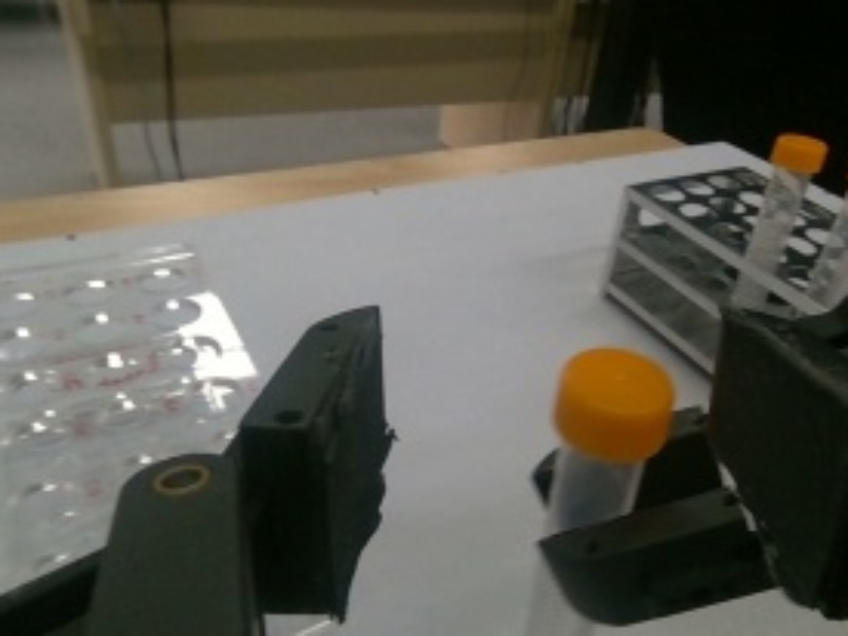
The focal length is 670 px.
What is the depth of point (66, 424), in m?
0.190
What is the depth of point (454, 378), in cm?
33.5
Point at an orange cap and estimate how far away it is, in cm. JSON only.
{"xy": [615, 387], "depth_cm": 11.9}
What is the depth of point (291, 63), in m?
1.510
